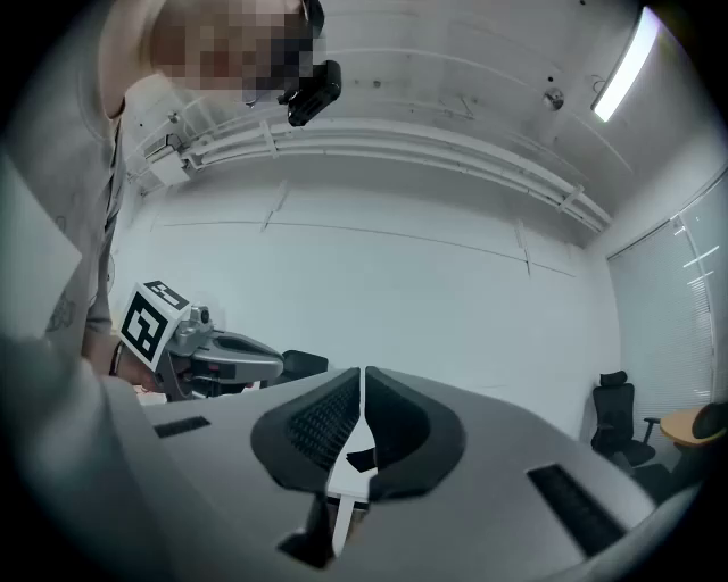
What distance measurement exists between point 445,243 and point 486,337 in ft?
2.480

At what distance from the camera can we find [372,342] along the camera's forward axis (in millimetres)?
1041

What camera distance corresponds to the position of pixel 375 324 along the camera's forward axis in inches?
42.35

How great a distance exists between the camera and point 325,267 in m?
1.202

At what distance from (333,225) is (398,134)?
0.897 metres

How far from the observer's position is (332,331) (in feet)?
3.493

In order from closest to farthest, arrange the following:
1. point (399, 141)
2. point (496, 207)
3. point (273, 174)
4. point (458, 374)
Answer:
1. point (458, 374)
2. point (399, 141)
3. point (496, 207)
4. point (273, 174)

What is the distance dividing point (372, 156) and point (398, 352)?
1.491m

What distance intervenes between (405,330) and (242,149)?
2.277 meters

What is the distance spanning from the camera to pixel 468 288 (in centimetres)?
113.9

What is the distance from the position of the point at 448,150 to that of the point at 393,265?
108.7 centimetres

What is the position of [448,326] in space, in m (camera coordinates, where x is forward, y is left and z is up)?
(1.062, -0.554, -0.260)

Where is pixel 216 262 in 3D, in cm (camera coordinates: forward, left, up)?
(124.2, 132.6, 23.0)

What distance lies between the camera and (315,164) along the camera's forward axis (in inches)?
62.49

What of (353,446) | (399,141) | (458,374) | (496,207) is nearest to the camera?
(353,446)

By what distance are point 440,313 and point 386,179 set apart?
4.322ft

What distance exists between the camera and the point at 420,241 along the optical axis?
1.260 meters

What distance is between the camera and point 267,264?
4.002 ft

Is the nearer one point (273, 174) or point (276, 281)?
point (276, 281)

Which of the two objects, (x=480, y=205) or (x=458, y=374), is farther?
(x=480, y=205)

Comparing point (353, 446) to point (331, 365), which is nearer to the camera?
point (353, 446)

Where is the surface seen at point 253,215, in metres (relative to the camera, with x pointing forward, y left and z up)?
(1.382, 1.059, 0.685)

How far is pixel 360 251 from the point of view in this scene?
1237mm
